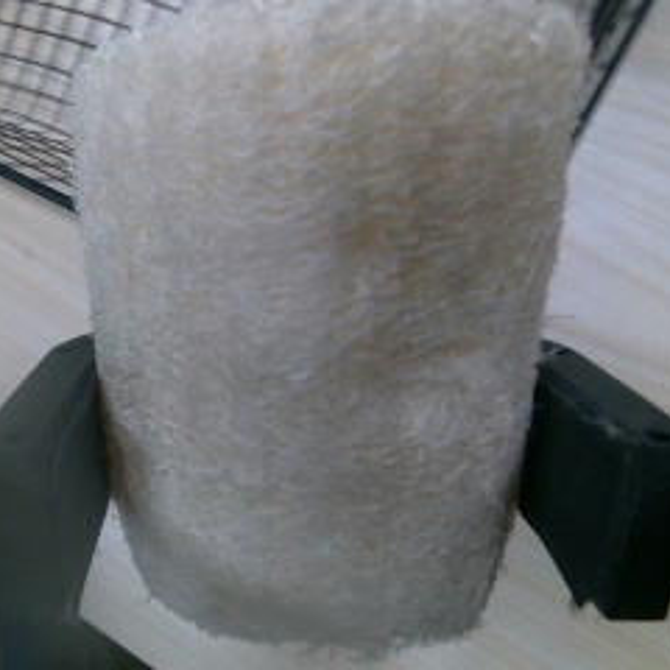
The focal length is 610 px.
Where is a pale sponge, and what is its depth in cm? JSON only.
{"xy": [322, 140], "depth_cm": 5.5}
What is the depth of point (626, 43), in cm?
20.4
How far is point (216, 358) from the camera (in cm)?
6.7
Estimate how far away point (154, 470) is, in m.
0.078
